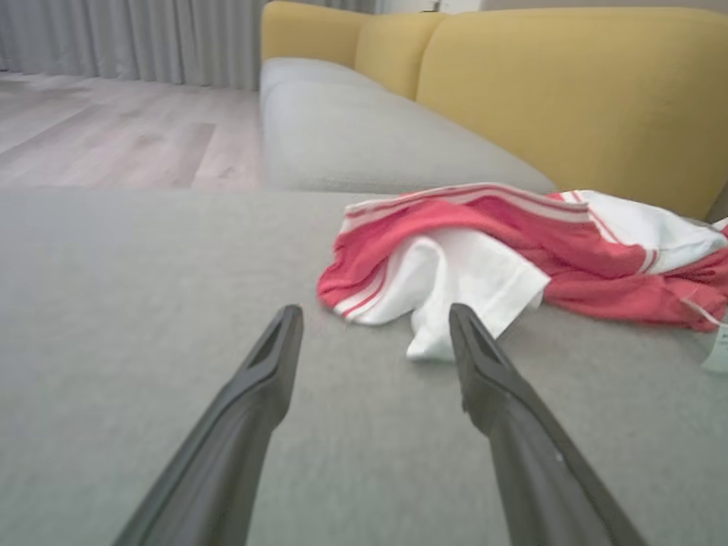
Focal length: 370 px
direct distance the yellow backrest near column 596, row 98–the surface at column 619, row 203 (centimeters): 50.6
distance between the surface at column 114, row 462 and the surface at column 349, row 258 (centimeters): 15.2
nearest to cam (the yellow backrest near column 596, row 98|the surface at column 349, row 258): surface at column 349, row 258
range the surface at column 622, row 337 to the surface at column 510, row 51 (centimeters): 97.2
